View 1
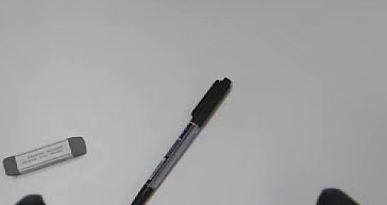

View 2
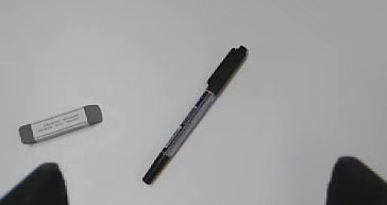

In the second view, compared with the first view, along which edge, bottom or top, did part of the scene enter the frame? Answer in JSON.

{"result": "bottom"}

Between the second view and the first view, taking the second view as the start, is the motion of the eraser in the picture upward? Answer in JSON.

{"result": "no"}

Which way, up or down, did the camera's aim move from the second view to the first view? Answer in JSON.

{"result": "up"}

